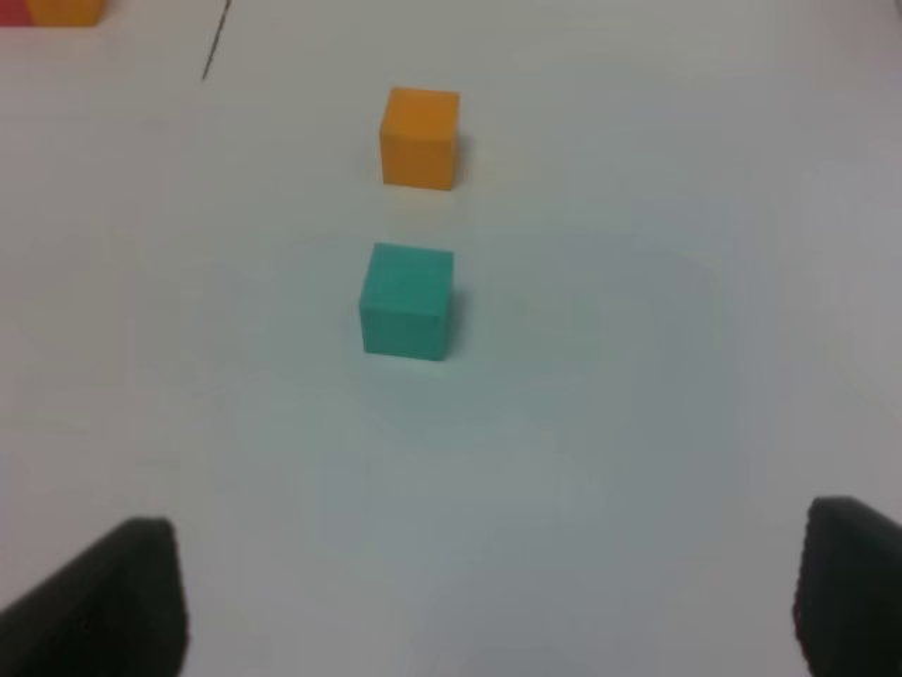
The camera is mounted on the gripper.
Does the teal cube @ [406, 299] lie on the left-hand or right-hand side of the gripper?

left

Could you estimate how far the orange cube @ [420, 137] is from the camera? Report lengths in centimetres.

48.0

